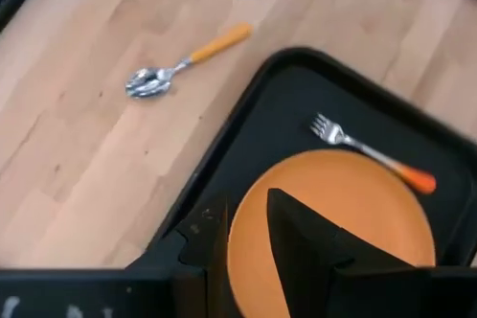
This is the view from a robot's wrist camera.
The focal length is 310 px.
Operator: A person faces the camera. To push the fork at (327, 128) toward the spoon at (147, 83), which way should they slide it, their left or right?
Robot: right
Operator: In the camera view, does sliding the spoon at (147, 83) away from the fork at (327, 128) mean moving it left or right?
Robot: left
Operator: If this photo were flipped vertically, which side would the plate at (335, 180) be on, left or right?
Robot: right
